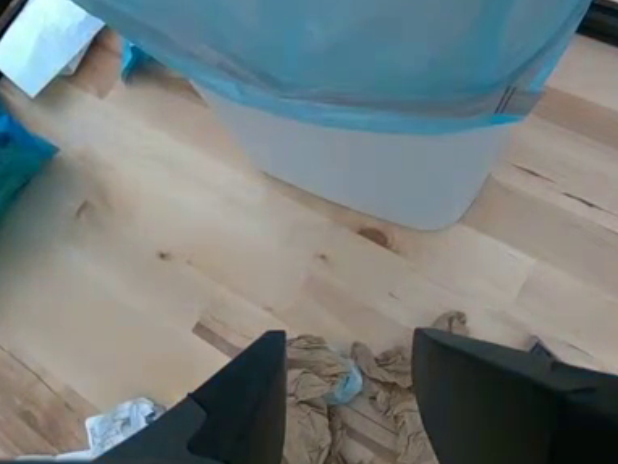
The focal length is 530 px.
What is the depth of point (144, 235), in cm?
44.7
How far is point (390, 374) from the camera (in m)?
0.37
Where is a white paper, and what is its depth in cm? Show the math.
Position in the image: (50, 31)
Edge pixels: (19, 15), (80, 58)
Span in the image = √((80 - 19)² + (58 - 15)²) = 75 px
Real span ≈ 7.1 cm
Depth = focal length · real span / span in the image = 530 · 7.1 / 75 = 50.2 cm
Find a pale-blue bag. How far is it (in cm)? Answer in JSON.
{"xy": [382, 47], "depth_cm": 16.6}
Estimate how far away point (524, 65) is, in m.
0.17
